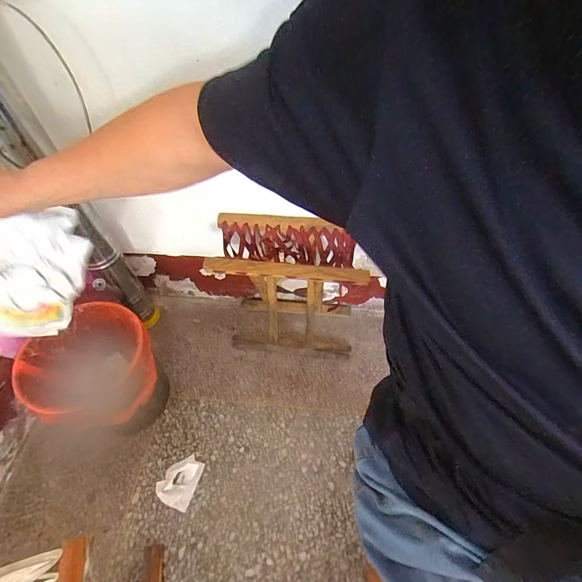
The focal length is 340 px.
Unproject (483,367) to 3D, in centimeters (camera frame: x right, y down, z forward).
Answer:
(13.4, 5.3, 23.7)

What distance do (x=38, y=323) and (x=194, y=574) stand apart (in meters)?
0.558

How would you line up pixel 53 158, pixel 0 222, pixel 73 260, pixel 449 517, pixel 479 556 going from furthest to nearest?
pixel 73 260
pixel 0 222
pixel 53 158
pixel 449 517
pixel 479 556

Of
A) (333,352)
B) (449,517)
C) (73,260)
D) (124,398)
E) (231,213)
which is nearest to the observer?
(449,517)

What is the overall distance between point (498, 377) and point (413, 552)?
0.214m

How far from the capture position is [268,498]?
73.9cm

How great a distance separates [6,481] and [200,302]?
60.8cm

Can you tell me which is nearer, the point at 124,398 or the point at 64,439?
the point at 124,398

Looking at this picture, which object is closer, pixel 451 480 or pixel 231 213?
pixel 451 480

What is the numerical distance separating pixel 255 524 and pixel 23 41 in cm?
94.5

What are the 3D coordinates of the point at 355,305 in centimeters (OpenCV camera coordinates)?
(19.2, 4.4, 100.8)

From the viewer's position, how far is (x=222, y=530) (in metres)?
0.706

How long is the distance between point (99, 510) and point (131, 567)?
14.1cm

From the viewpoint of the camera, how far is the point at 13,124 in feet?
1.768

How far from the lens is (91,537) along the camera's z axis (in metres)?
0.710

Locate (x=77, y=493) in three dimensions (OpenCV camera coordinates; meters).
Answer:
(-0.478, 0.453, 0.765)

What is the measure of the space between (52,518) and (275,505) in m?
0.478

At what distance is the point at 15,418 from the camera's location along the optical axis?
0.796 meters

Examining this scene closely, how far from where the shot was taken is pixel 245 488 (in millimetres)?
752

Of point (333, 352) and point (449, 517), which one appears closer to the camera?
point (449, 517)

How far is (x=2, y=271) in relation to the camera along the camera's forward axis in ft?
1.544

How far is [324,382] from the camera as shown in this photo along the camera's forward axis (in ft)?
2.962

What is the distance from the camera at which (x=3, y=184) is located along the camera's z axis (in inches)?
15.45
